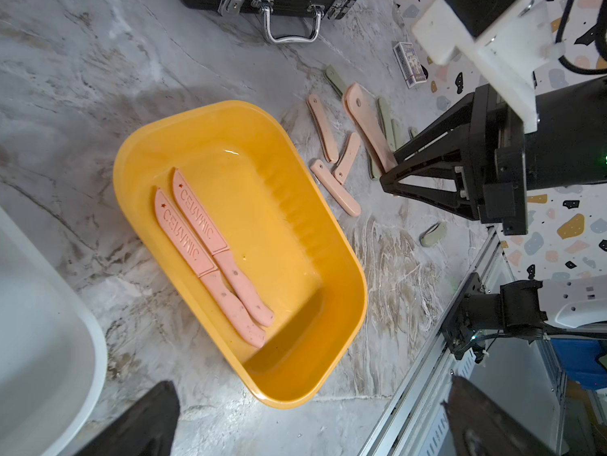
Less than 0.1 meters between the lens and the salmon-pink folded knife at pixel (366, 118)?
no
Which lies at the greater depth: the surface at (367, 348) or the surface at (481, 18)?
the surface at (367, 348)
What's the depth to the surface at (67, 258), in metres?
0.213 meters
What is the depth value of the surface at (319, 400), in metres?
0.309 meters
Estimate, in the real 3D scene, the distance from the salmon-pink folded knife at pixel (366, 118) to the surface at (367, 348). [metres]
0.281 meters
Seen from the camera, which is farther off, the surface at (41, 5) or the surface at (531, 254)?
the surface at (531, 254)
